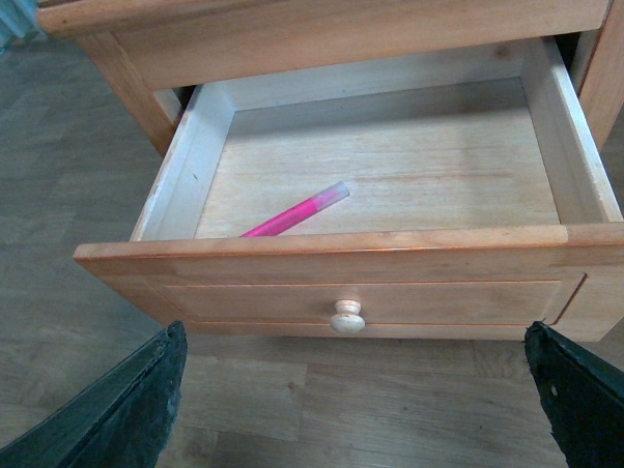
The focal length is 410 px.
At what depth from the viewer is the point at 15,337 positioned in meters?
0.810

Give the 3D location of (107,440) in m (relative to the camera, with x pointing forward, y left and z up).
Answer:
(0.069, 0.035, -0.035)

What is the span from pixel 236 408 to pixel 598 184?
21.60 inches

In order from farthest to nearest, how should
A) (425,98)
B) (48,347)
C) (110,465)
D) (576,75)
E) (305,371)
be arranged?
1. (48,347)
2. (305,371)
3. (425,98)
4. (576,75)
5. (110,465)

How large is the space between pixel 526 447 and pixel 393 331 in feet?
1.054

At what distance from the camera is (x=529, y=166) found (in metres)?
0.370

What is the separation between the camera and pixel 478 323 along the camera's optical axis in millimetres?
303

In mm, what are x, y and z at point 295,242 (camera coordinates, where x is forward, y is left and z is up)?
(251, 10, -5)

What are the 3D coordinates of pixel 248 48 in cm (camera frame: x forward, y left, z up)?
(33.8, 5.2, 15.2)

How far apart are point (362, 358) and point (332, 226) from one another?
0.306m

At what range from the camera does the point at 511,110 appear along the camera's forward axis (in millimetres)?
409

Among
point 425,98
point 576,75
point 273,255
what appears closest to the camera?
point 273,255

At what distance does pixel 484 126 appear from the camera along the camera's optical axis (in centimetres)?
40.8

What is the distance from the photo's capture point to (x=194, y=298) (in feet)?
1.060

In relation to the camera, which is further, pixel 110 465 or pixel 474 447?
pixel 474 447

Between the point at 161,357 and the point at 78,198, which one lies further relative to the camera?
the point at 78,198

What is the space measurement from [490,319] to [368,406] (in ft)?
1.108

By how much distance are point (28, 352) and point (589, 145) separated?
3.059 ft

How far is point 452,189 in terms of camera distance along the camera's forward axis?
0.378 meters

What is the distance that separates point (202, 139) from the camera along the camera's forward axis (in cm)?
43.8

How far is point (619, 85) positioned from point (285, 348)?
53.0 centimetres

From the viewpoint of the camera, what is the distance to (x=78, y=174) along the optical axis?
3.500 feet

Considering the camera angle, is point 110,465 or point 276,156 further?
point 276,156
